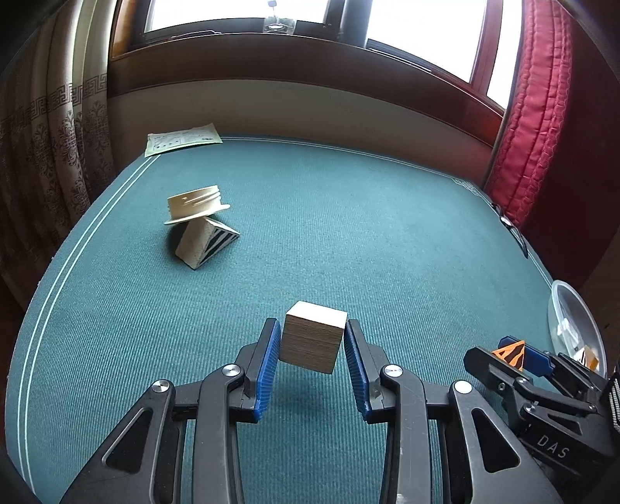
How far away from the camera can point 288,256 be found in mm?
211

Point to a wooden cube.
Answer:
(313, 341)

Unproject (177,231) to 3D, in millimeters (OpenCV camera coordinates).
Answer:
(-130, -31, 207)

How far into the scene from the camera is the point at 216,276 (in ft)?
0.595

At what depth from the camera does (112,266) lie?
16.2 cm

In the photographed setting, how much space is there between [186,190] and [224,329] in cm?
19.4

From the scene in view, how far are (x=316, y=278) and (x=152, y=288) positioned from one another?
0.137m

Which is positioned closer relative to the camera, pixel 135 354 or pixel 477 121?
pixel 135 354

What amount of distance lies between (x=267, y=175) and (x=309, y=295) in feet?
0.653

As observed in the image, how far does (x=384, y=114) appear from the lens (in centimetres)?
45.6

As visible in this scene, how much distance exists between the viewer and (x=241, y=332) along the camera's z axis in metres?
0.154

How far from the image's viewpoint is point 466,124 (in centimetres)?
46.2

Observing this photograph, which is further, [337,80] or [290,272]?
[337,80]

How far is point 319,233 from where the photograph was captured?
241 millimetres

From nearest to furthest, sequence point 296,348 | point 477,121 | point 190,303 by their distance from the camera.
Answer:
point 296,348 → point 190,303 → point 477,121

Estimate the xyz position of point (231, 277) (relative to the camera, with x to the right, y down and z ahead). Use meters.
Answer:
(-0.063, 0.012, 0.184)

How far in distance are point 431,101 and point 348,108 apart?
219mm

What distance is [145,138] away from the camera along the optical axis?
42.3 centimetres
